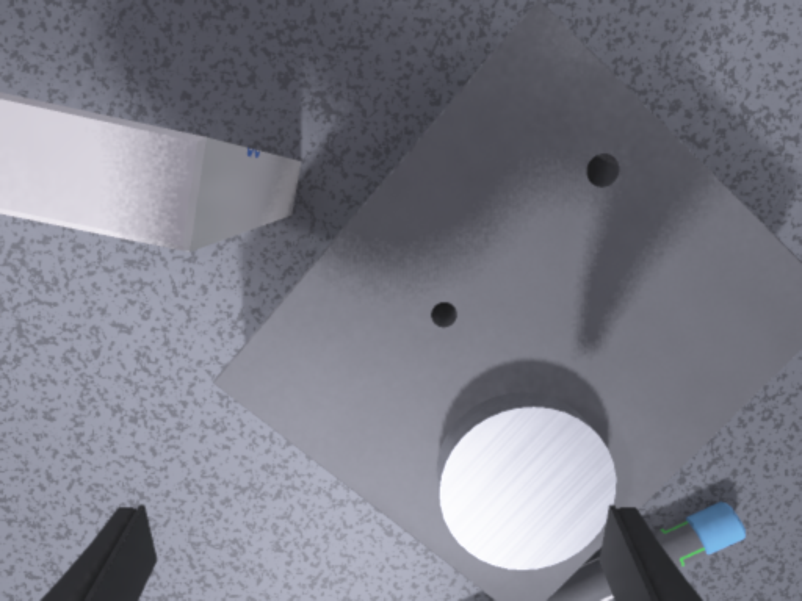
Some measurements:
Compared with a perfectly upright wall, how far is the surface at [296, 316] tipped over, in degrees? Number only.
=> 90
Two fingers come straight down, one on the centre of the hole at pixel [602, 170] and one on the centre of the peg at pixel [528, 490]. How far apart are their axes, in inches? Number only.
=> 3
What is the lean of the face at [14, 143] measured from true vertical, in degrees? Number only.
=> 90
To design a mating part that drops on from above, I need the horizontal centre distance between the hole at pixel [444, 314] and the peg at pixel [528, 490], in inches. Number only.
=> 2
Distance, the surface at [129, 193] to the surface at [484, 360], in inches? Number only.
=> 4
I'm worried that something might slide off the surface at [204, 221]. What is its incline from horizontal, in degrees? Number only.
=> 90
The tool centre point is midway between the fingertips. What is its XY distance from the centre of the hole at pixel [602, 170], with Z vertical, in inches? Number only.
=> 3
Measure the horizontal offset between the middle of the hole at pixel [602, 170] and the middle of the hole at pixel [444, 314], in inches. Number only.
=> 2
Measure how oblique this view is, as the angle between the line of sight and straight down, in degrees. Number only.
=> 12
